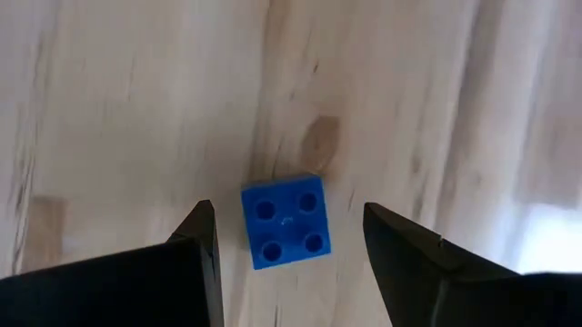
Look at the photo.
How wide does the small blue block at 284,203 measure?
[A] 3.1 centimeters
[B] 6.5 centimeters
A
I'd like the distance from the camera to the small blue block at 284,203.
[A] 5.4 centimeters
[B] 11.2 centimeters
B
